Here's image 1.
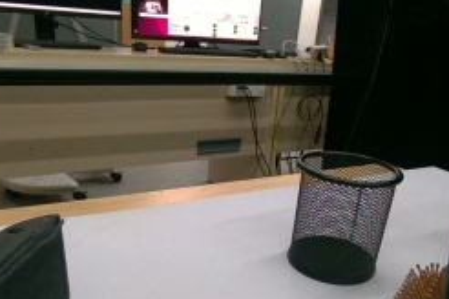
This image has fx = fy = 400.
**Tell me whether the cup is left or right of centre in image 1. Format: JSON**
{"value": "right"}

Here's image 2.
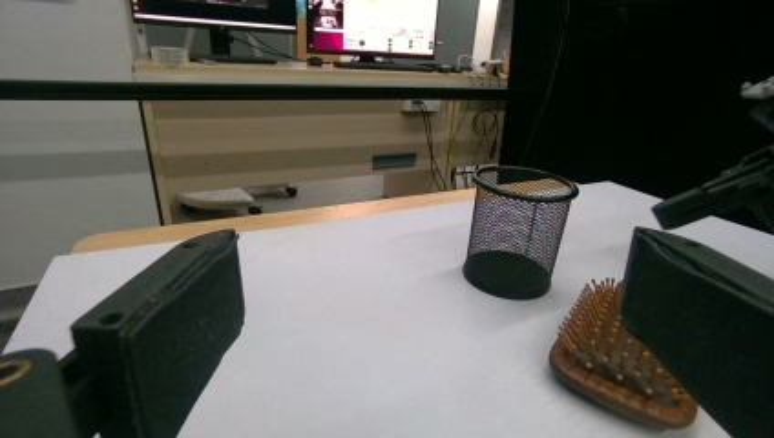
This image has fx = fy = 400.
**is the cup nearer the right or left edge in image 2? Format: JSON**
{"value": "right"}

